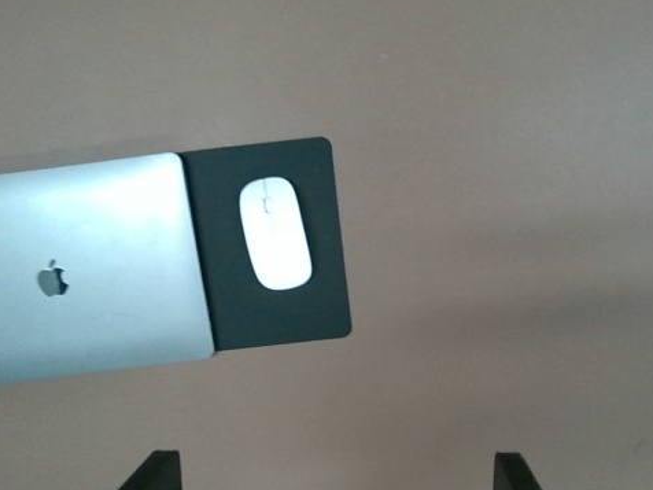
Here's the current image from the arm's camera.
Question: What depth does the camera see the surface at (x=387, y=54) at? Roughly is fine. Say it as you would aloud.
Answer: Fifty-three centimetres

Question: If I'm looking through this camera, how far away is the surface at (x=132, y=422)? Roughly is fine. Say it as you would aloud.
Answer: Fifty-eight centimetres

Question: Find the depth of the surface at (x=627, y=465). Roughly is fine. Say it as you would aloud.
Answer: Fifty-six centimetres

